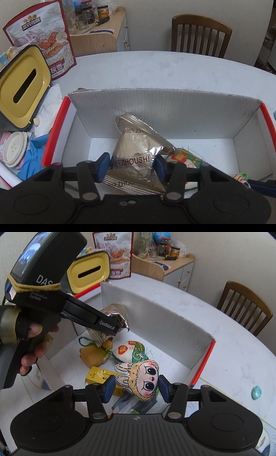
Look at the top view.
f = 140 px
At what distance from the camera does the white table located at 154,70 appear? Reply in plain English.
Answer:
The estimated depth of the white table located at 154,70 from the camera is 36.1 cm.
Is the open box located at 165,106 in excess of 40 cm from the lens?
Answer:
No
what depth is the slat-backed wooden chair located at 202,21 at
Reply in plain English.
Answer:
From where the picture was taken, the slat-backed wooden chair located at 202,21 is about 73.8 cm away.
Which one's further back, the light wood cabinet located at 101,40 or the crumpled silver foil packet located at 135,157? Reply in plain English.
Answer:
Seen from the camera, of the light wood cabinet located at 101,40 and the crumpled silver foil packet located at 135,157 the further one is the light wood cabinet.
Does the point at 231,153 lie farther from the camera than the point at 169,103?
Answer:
Yes
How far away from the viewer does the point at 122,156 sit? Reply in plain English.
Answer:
The camera sees the point at 122,156 at a depth of 14.2 cm.
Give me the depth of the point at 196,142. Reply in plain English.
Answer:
Judging by eye, the point at 196,142 is 23.0 cm from the camera.
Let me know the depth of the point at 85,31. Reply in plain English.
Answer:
The distance from the camera to the point at 85,31 is 53.0 cm.
